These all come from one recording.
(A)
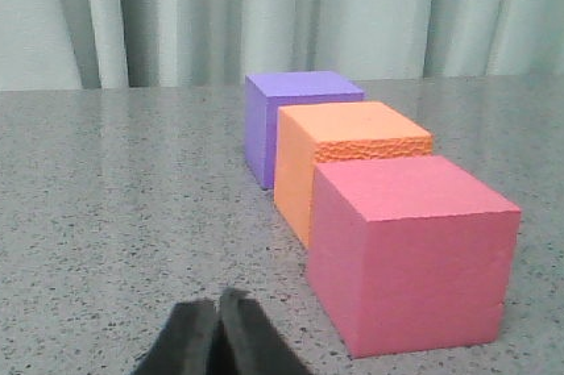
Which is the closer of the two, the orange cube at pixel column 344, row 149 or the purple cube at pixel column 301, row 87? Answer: The orange cube.
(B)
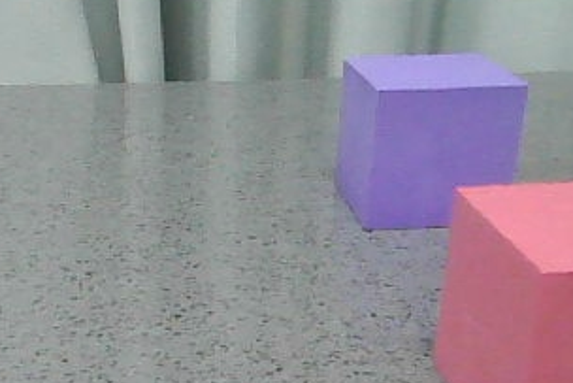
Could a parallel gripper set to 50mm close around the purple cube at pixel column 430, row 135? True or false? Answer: False.
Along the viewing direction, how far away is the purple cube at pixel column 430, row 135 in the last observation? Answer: 372mm.
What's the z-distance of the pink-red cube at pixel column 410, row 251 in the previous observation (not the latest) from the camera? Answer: 236mm.
